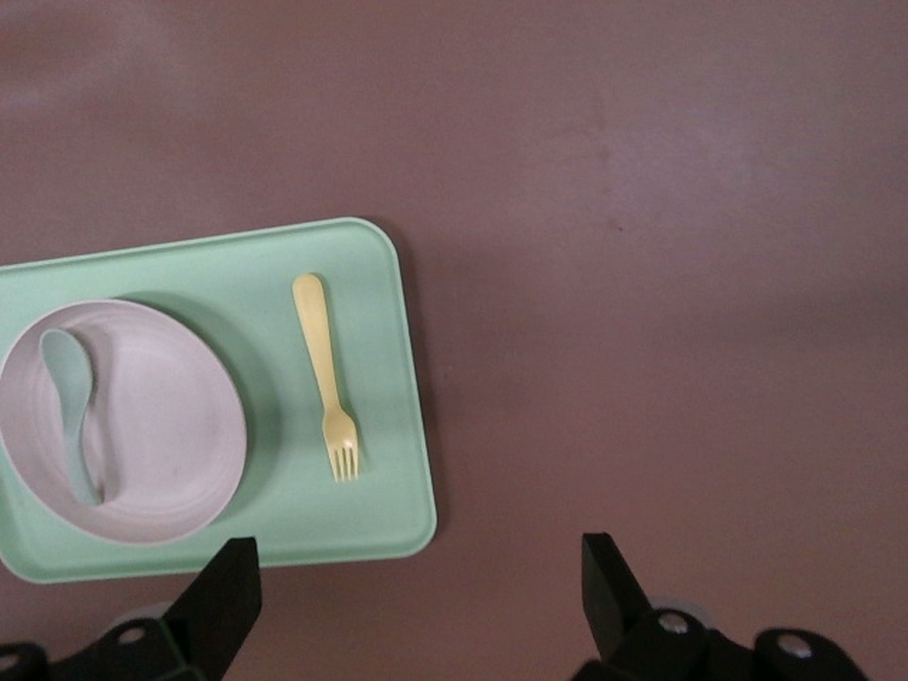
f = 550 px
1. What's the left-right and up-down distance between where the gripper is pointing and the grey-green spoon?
Move 0.285 meters left and 0.015 meters up to align with the grey-green spoon.
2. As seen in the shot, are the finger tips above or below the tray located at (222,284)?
In the shot, the finger tips are below the tray located at (222,284).
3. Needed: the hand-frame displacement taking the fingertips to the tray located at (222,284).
Shift 0.163 meters left, 0.074 meters up and 0.256 meters forward.
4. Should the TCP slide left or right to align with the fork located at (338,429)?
Left, I think.
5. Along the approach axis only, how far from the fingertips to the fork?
I'd say 0.257 meters.
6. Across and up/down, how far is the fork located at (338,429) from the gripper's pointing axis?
The alignment correction needed for the fork located at (338,429) in the gripper frame is 0.078 meters left and 0.037 meters down.
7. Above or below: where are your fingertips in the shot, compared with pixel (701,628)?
The fingertips appear above pixel (701,628) in the shot.
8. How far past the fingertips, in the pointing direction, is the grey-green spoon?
The grey-green spoon is 0.258 meters ahead.
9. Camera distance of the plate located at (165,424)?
Depth: 0.435 meters.
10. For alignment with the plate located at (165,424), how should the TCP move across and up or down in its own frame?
In the gripper's own frame, pointing the fingers straight at the plate located at (165,424) calls for a shift of 0.220 meters left and 0.037 meters down.
